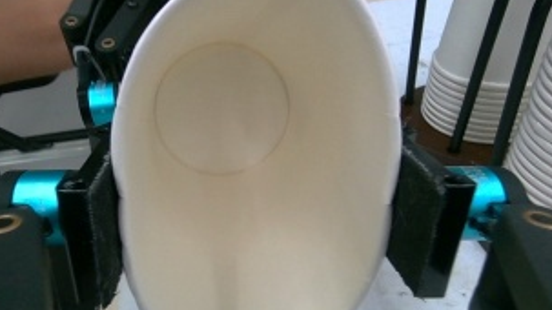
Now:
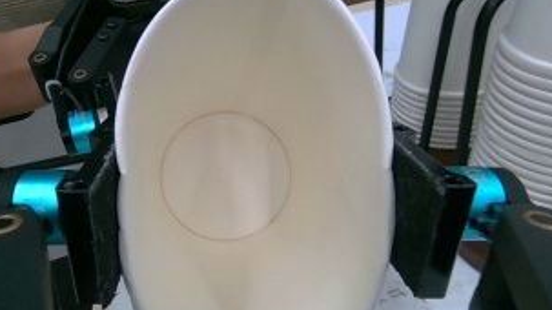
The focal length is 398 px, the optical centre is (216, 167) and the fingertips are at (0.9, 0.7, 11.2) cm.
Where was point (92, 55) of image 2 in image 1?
[120, 23]
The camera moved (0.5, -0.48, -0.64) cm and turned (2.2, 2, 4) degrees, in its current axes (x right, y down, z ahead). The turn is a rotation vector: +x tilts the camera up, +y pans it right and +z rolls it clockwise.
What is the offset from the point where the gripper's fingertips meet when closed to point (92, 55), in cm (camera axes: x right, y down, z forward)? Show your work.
Same point in image 1: (120, 23)
Lens distortion: small
With the camera's turn undone = (120, 23) rotated by (-2.2, -2, -4) degrees = (97, 46)
Shift in y = 46 - 55 = -9 px, too small to triangulate
Estimated depth ≈ 15.6 cm
Right of the camera = (x - centre x) * depth / focal length = (92 - 216) * 15.6 / 398 = -4.9 cm
Down from the camera = (y - centre y) * depth / focal length = (55 - 167) * 15.6 / 398 = -4.4 cm
Offset = (right, down, depth) - fingertips = (-4.9, -4.4, 15.6) - (0.9, 0.7, 11.2) = (-5.8, -5.1, 4.4) cm
If I closed now, would that point be between the fingertips? no
